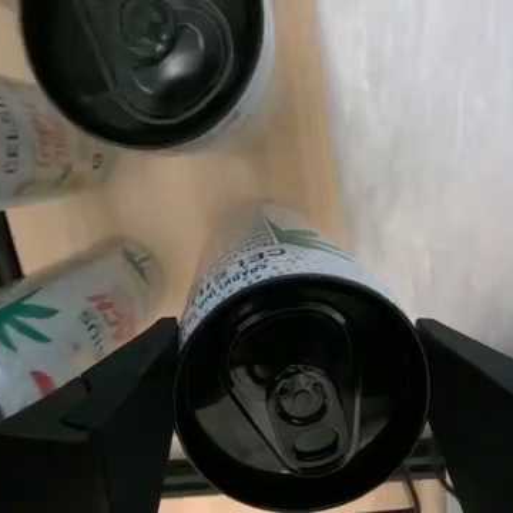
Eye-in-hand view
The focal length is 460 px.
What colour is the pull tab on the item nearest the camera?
Black

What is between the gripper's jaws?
A drink can

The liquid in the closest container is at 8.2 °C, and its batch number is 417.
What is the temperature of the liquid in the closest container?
The liquid is at 8.2 °C.

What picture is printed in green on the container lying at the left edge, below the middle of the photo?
It shows a green leaf design with several pointed leaflets.

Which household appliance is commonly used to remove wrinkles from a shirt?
An iron

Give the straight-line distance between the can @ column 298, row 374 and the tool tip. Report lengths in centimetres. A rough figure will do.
2 centimetres.

